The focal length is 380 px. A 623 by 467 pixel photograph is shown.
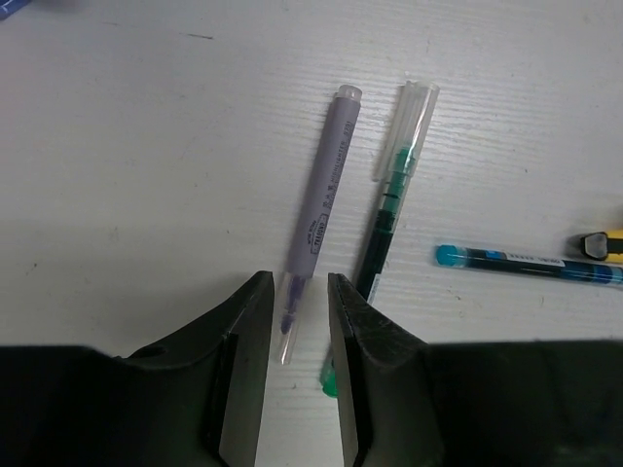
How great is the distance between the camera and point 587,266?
17.7cm

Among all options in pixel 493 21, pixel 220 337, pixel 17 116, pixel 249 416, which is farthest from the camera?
pixel 493 21

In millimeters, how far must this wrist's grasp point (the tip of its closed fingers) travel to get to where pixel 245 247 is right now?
31

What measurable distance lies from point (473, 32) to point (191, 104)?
128 mm

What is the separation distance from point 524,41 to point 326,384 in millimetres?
180

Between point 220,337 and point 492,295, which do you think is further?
point 492,295

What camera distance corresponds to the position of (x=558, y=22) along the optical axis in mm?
173

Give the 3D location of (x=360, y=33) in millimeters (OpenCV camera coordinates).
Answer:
(20, -88, 162)

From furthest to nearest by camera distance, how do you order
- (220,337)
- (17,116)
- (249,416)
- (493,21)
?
(493,21) > (17,116) > (249,416) > (220,337)

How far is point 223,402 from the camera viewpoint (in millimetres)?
76

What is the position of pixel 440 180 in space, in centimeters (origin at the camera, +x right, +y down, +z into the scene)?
(5.7, -2.7, 17.3)

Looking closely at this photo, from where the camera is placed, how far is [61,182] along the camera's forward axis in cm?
15.3

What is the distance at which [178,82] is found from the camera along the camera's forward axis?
15.5 centimetres

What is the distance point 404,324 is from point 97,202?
0.471 ft

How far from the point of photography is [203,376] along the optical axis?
6.4 centimetres

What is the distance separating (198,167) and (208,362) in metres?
0.110

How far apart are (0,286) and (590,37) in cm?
28.1

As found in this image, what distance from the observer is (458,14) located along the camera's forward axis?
0.547 feet

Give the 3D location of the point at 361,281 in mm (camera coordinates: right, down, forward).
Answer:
(21, 19, 166)

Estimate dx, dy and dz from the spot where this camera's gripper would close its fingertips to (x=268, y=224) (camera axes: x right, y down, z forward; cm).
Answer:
(-1.4, -2.3, 1.5)

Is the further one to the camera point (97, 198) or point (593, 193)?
point (593, 193)

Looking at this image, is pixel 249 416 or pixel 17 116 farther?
pixel 17 116

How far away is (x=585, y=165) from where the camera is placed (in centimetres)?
18.1

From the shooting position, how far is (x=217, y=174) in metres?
0.160

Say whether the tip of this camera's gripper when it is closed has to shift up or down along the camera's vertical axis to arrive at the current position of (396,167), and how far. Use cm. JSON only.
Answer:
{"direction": "up", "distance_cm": 4.8}

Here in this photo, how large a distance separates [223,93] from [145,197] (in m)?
0.054

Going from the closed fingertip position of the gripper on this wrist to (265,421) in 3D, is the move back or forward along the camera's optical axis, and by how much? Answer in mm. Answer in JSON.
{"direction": "forward", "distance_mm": 24}
